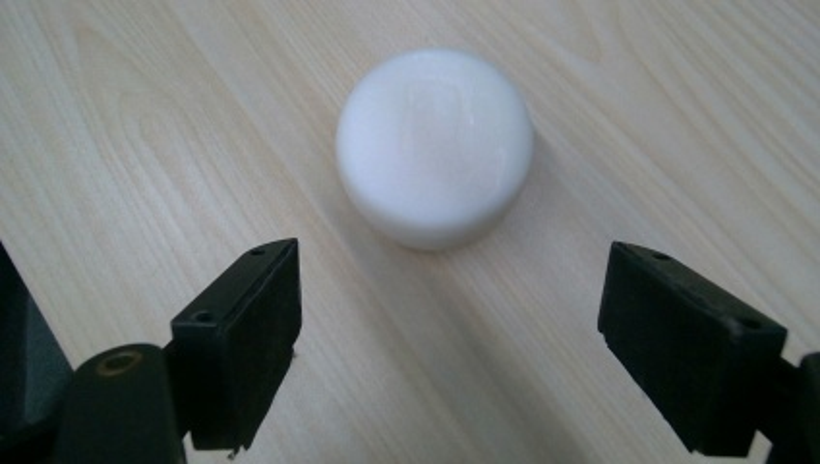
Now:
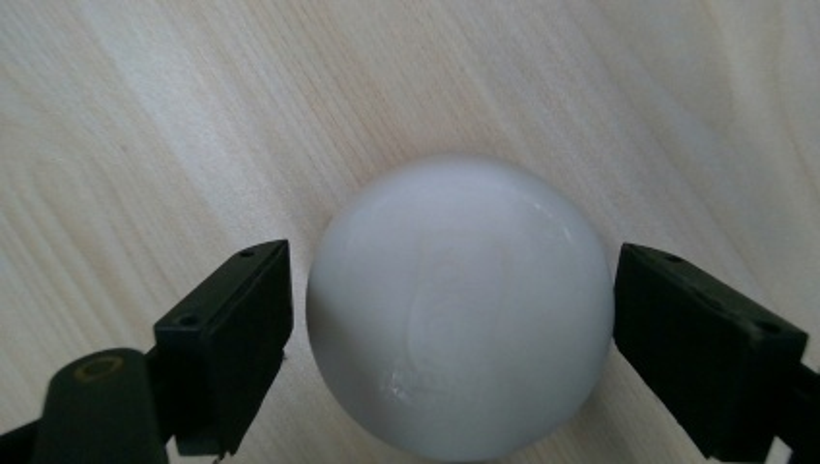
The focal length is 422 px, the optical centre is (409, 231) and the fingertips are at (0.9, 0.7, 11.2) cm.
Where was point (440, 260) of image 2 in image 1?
[419, 100]
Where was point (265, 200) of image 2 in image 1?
[300, 126]
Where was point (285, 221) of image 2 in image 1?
[315, 141]
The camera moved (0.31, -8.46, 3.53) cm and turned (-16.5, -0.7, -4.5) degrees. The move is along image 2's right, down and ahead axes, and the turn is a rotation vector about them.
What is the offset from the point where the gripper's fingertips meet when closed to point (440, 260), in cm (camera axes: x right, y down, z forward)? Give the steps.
In image 1: (419, 100)
Lens distortion: small
Without the rotation = (419, 100) rotated by (16.5, 0.7, 4.5) degrees = (443, -49)
Shift in y = -49 - 260 = -309 px
Pixels from centre = -49 - 231 = -280 px
Depth = (focal length * move down - pixels from centre * move ahead) / shift = (422 * (-8.46) - (-280) * 3.53) / (-309) = (-3570.12 - (-988.4)) / (-309) = -2581.72 / (-309) = 8.4 cm
Right of the camera = (x - centre x) * depth / focal length = (440 - 409) * 8.4 / 422 = 0.6 cm
Down from the camera = (y - centre y) * depth / focal length = (260 - 231) * 8.4 / 422 = 0.6 cm
From the fingertips = (right, down, depth) - fingertips = (0.6, 0.6, 8.4) - (0.9, 0.7, 11.2) = (-0.3, -0.1, -2.8) cm
Would closing now pinch that exact spot? maybe
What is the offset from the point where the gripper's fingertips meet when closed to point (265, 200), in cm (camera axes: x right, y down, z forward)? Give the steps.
In image 1: (300, 126)
Lens distortion: small
Without the rotation = (300, 126) rotated by (16.5, 0.7, 4.5) degrees = (307, -26)
Shift in y = -26 - 200 = -226 px
Pixels from centre = -26 - 231 = -257 px
Depth = (focal length * move down - pixels from centre * move ahead) / shift = (422 * (-8.46) - (-257) * 3.53) / (-226) = (-3570.12 - (-907.21)) / (-226) = -2662.91 / (-226) = 11.8 cm
Right of the camera = (x - centre x) * depth / focal length = (265 - 409) * 11.8 / 422 = -4.0 cm
Down from the camera = (y - centre y) * depth / focal length = (200 - 231) * 11.8 / 422 = -0.9 cm
From the fingertips = (right, down, depth) - fingertips = (-4.0, -0.9, 11.8) - (0.9, 0.7, 11.2) = (-4.9, -1.6, 0.6) cm
Would closing now pinch that exact spot? maybe
